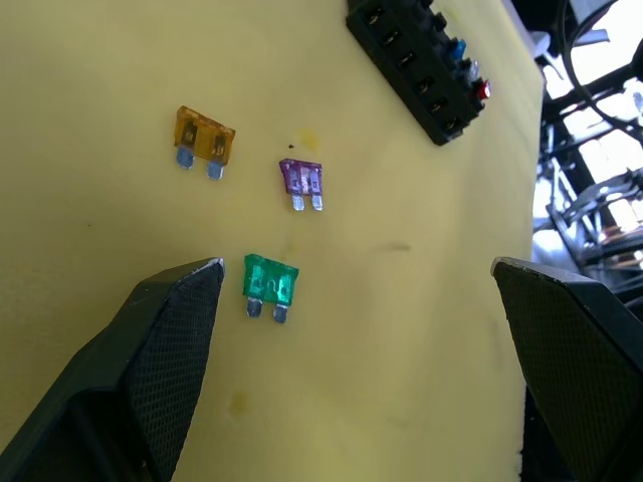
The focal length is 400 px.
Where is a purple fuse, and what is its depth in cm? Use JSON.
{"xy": [302, 176], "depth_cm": 15.0}
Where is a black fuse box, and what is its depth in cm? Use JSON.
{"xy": [438, 84], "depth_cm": 22.4}
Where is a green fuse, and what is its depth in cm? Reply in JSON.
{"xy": [268, 281], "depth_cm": 12.5}
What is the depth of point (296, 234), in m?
0.142
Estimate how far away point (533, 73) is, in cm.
51.2
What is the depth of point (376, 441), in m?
0.136
